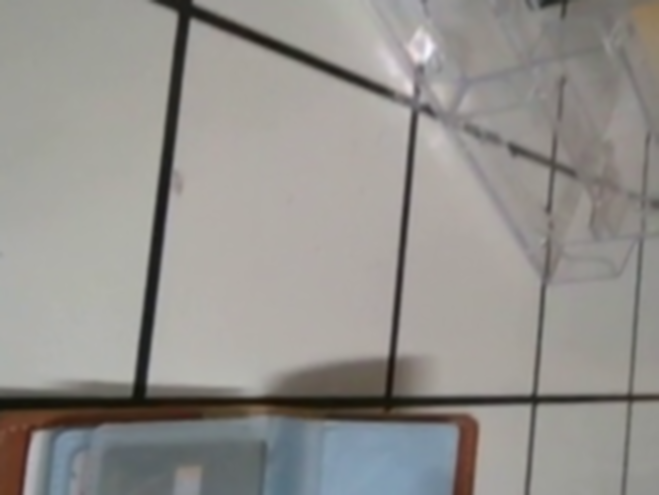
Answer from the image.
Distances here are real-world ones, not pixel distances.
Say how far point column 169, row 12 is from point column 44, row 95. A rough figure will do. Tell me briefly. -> Roughly 4 centimeters in a straight line.
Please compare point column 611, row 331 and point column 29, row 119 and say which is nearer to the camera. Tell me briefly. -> Point column 29, row 119, by the look of it.
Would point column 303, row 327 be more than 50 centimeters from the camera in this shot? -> no
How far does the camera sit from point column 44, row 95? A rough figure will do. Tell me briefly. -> 19 centimeters or so.
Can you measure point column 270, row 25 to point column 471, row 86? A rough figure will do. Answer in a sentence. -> It's about 10 centimeters.
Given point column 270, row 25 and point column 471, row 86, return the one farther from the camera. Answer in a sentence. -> Point column 471, row 86 is more distant.
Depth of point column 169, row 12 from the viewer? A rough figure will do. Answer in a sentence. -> Point column 169, row 12 sits about 22 centimeters away.
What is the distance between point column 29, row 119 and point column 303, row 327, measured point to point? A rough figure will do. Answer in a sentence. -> The distance is about 10 centimeters.
